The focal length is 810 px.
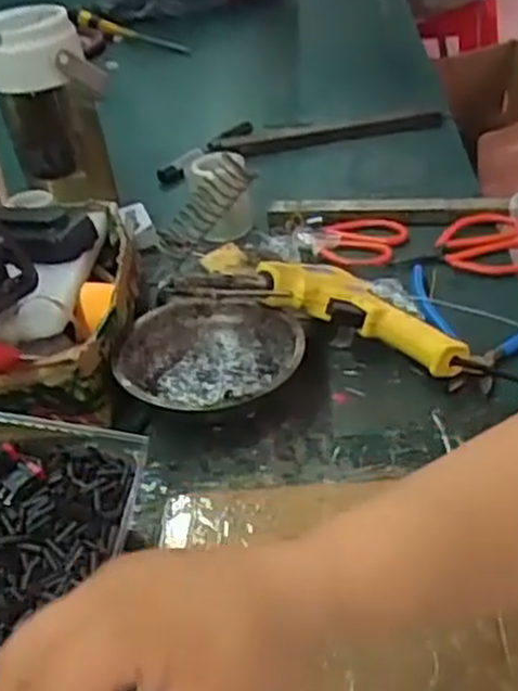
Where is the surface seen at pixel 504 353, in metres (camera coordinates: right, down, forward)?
(0.170, 0.006, 0.552)

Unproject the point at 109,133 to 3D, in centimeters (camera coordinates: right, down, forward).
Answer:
(-22.2, -31.4, 126.6)

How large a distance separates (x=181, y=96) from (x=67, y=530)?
902 millimetres

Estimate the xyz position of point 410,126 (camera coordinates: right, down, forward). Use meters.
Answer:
(0.160, -0.228, 0.867)

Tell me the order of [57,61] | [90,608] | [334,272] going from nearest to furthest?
[90,608] < [334,272] < [57,61]

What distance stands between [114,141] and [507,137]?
0.791 m

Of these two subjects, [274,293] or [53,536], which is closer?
[53,536]

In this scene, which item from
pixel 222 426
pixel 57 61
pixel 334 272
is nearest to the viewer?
pixel 222 426

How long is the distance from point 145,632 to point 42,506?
0.193 meters

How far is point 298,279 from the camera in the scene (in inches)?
22.58

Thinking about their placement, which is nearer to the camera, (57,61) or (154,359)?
(154,359)

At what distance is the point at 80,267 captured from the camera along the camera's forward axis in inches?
22.60

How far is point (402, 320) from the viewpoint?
1.840 feet

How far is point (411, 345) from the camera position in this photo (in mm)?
554

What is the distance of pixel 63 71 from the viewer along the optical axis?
2.285 ft

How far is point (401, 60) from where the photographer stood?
1230 millimetres

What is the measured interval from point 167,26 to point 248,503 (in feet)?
3.295

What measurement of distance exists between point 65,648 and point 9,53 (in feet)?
1.820

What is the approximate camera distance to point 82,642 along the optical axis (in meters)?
0.251

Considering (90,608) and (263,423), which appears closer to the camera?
(90,608)

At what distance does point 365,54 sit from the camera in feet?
4.007

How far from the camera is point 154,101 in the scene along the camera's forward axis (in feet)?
3.988
